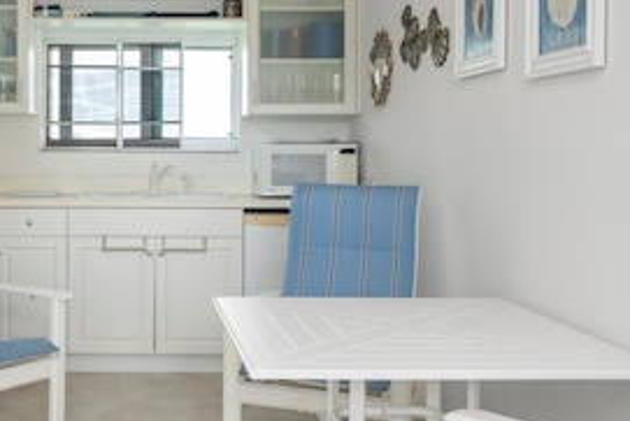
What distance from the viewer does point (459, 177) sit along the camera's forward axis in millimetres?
2901

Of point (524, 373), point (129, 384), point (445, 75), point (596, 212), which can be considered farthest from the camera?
point (129, 384)

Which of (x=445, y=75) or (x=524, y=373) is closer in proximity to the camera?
(x=524, y=373)

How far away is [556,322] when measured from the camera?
86.3 inches

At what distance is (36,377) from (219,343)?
1.25 meters

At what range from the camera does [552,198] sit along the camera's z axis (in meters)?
2.25

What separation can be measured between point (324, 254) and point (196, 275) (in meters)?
1.07

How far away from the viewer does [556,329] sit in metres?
2.10

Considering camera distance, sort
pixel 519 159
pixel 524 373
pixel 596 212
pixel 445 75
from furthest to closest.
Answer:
1. pixel 445 75
2. pixel 519 159
3. pixel 596 212
4. pixel 524 373

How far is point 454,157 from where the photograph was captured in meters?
2.94

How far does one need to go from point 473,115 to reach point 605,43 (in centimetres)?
80

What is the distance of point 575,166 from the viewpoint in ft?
7.01

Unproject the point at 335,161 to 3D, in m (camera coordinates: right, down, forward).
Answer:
(0.09, -0.27, 4.09)

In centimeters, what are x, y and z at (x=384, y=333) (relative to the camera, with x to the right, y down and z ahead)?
(16, 30, 194)

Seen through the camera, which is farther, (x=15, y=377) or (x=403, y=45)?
(x=403, y=45)

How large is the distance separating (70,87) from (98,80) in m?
0.17

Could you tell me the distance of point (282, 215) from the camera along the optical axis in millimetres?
3800

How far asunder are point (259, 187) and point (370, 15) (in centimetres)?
109

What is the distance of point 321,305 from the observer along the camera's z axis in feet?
7.32

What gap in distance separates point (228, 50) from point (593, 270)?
2742mm

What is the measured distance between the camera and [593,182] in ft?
6.74

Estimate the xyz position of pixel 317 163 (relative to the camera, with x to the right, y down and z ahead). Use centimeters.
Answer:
(-1, -26, 413)
